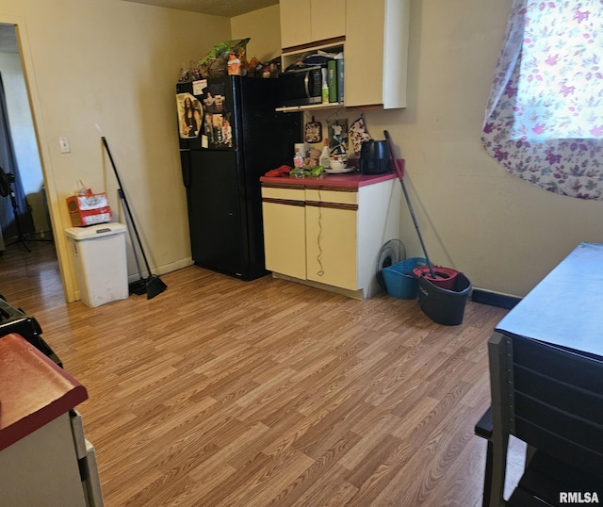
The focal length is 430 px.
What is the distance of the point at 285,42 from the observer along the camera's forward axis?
3348 mm

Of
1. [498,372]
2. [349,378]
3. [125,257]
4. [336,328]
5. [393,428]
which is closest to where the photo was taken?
[498,372]

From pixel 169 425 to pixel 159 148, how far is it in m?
2.68

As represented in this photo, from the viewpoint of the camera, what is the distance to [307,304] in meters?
3.23

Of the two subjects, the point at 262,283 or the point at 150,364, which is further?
the point at 262,283

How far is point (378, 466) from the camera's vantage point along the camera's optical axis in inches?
66.4

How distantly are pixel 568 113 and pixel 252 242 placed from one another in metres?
2.42

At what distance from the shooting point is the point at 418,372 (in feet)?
7.57

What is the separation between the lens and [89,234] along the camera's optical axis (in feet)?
10.5

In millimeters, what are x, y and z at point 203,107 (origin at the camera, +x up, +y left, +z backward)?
(1203, 806, -3568)

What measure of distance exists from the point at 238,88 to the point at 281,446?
2595 millimetres

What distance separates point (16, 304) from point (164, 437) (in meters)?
2.30

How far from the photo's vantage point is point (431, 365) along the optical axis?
2373 millimetres

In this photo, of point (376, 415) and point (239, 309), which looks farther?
point (239, 309)

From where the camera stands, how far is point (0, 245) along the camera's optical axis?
16.1 feet

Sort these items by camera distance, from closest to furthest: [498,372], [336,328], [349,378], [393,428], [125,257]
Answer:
[498,372] → [393,428] → [349,378] → [336,328] → [125,257]

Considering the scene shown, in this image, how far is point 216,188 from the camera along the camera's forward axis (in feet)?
12.2

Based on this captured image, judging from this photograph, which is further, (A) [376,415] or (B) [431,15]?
(B) [431,15]

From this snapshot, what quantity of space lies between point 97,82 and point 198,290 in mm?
1839

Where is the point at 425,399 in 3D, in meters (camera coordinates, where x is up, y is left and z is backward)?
(-0.70, -0.60, -2.09)

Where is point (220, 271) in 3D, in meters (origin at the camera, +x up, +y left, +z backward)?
(-0.17, 0.75, -4.00)

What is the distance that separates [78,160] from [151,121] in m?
0.73

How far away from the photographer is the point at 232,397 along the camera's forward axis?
2150mm
